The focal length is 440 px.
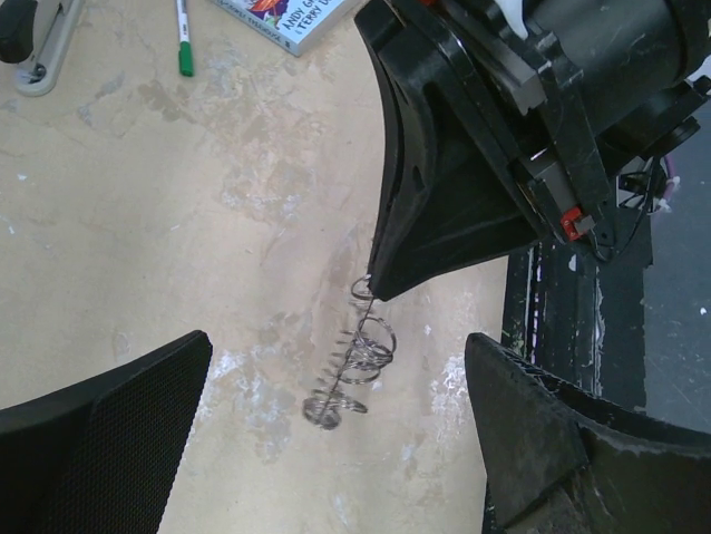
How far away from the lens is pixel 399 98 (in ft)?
0.414

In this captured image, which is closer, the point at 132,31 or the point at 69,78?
the point at 69,78

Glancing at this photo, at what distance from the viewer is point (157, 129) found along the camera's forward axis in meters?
0.445

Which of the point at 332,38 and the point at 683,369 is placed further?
the point at 332,38

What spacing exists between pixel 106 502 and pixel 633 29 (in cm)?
16.7

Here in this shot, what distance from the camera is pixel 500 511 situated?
110 millimetres

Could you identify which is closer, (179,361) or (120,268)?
(179,361)

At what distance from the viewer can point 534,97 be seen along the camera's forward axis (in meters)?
0.097

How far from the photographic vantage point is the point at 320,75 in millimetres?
492

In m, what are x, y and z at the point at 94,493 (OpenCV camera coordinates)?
(-0.050, 0.043, 0.082)

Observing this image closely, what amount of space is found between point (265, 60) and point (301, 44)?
4.4 centimetres

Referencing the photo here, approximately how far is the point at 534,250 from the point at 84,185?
45.1 centimetres

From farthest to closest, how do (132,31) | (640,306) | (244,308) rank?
(132,31)
(640,306)
(244,308)

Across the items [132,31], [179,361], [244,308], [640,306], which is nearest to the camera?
[179,361]

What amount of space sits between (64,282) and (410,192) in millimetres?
363

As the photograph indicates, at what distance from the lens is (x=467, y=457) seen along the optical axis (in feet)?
1.213

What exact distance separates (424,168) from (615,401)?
0.374m

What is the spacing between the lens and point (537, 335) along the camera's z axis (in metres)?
0.414

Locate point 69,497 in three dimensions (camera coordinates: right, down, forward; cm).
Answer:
(-5.0, 4.0, 7.5)

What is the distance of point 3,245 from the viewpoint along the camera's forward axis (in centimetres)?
38.6

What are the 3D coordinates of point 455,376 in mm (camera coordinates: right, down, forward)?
(91, 99, 393)

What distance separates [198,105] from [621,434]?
1.597 feet

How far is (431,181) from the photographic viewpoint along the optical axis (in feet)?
0.453
